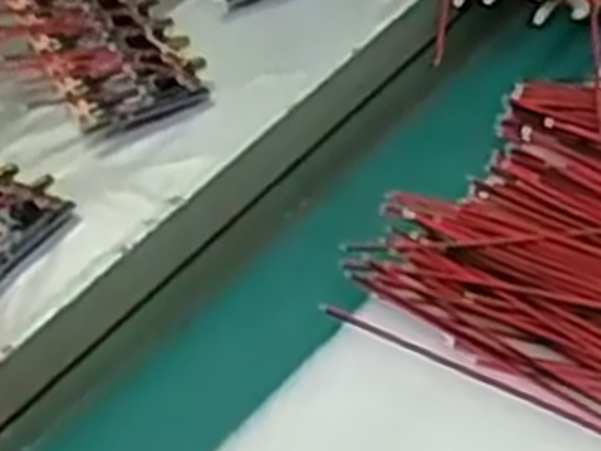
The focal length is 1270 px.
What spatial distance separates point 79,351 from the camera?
0.35m

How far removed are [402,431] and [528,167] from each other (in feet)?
0.32

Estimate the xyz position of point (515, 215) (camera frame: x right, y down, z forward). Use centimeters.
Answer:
(6.0, -0.3, 35.4)

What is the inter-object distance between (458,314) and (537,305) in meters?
0.02

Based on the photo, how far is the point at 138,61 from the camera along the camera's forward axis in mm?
429

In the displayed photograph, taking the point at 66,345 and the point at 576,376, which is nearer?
the point at 576,376

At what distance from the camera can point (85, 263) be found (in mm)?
363

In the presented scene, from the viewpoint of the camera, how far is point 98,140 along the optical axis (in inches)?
15.91

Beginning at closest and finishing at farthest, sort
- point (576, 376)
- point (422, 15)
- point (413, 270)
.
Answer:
point (576, 376), point (413, 270), point (422, 15)

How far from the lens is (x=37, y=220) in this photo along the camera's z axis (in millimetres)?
376

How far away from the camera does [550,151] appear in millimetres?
377

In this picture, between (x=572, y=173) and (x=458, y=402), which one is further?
(x=572, y=173)

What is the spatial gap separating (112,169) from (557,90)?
0.14 meters

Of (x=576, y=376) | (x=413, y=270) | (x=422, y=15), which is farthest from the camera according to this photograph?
(x=422, y=15)

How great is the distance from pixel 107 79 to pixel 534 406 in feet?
0.62

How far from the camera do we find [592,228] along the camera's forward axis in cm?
34.5

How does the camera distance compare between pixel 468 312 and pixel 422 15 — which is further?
pixel 422 15

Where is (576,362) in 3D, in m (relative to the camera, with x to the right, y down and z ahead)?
(0.069, 0.034, 0.317)

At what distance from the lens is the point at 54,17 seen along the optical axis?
45.5 cm

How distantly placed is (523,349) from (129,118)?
154 mm

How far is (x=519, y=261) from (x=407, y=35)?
4.59 inches

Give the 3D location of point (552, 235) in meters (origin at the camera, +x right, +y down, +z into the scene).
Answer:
(0.068, 0.003, 0.345)

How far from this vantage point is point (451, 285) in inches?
13.36
